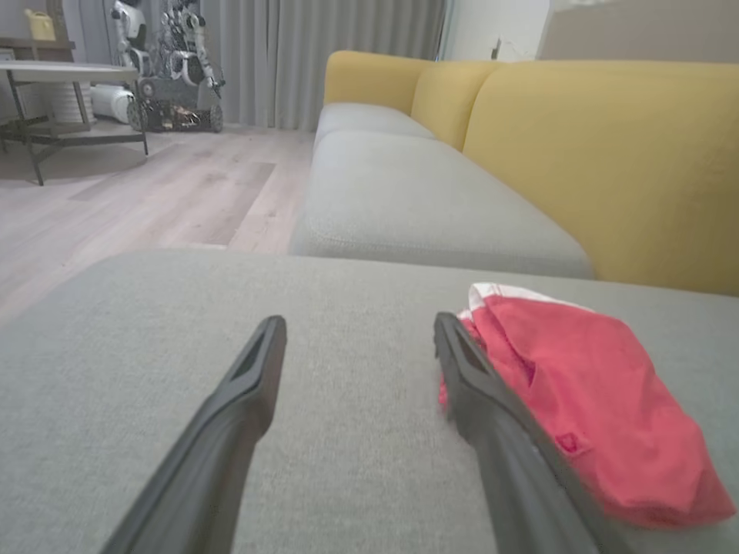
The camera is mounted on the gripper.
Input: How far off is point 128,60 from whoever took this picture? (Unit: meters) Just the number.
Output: 2.863
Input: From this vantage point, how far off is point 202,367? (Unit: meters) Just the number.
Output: 0.277
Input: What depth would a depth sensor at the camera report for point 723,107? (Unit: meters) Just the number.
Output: 0.560
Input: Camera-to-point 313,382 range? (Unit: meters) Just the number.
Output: 0.275
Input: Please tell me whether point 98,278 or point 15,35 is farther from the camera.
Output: point 15,35
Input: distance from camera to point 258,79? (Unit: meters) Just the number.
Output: 3.371
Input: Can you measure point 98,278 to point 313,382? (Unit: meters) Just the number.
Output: 0.285
